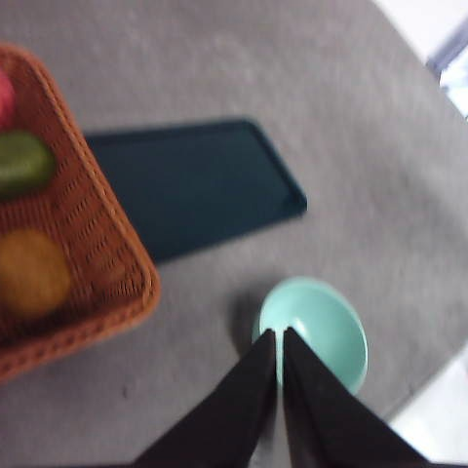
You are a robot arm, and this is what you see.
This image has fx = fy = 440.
To line the gripper up with the green fruit at (10, 165), it needs to move 0.22 m left.
The gripper's remaining advance to be level with the green fruit at (10, 165) is 0.25 m.
The remaining forward travel before the fingers are even with the brown woven basket at (115, 292) is 0.23 m.
The arm's lateral step to align the jaws with the brown woven basket at (115, 292) is 0.14 m left.
